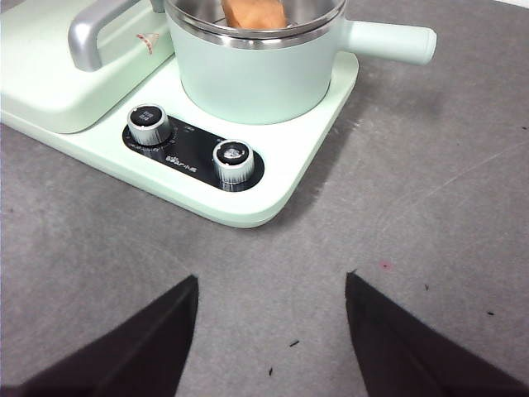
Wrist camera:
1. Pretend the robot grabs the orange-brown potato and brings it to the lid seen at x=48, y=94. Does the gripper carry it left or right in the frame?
left
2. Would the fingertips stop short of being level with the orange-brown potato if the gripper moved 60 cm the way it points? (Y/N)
N
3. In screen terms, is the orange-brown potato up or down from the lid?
up
